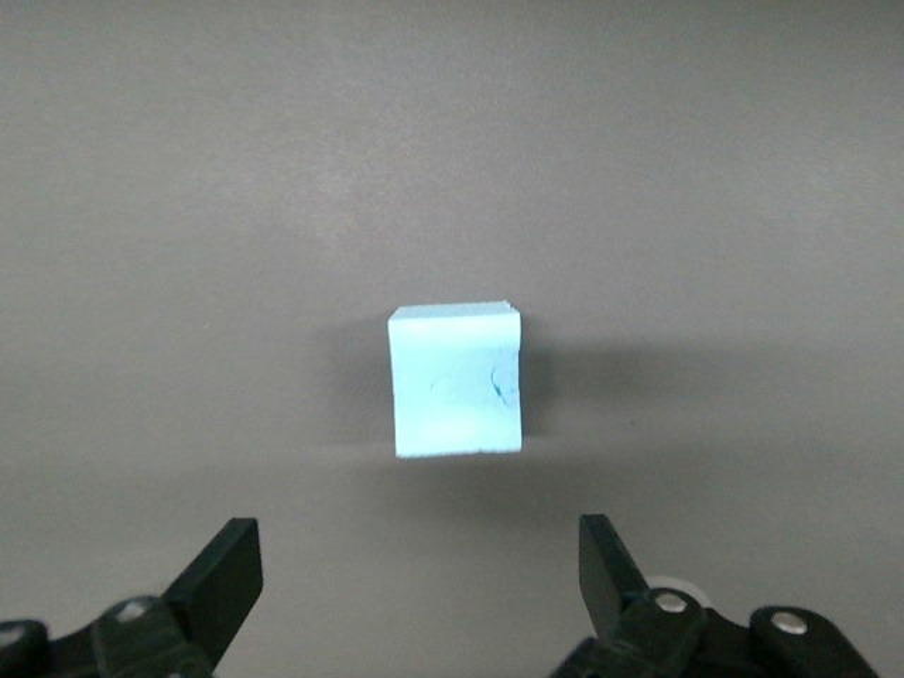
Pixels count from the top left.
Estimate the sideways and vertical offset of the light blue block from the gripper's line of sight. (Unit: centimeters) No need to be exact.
Roughly 1cm right and 5cm up.
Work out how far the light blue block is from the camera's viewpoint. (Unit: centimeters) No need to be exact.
That's 23cm.
